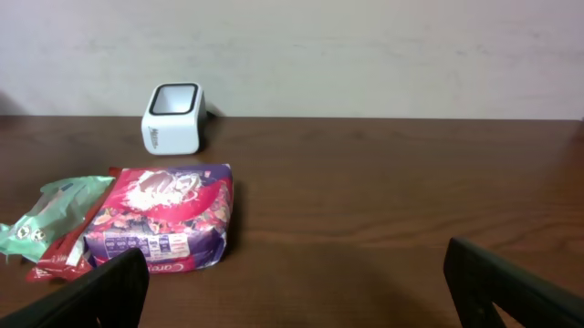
Q1. distance camera the spot at (x=426, y=28)
(A) 0.75 m (B) 0.51 m
A1. (B) 0.51 m

Q2. How far does the camera sit from the spot at (x=314, y=311)?
(A) 0.38 m (B) 0.25 m (C) 0.17 m
A2. (B) 0.25 m

Q3. how far away is the spot at (x=486, y=290) from the camera in this shot
(A) 0.08 m (B) 0.35 m (C) 0.16 m
A3. (A) 0.08 m

Q4. Need to know the nearer one: the spot at (x=260, y=115) or the spot at (x=376, y=282).
(A) the spot at (x=260, y=115) (B) the spot at (x=376, y=282)
A4. (B) the spot at (x=376, y=282)

Q5. How far is the spot at (x=260, y=115) away from the spot at (x=502, y=196)?
(A) 0.23 m (B) 0.80 m (C) 0.43 m
A5. (C) 0.43 m

Q6. Work out how far the spot at (x=502, y=196) is from the camera's viewpoint.
(A) 0.38 m (B) 0.84 m
A6. (A) 0.38 m

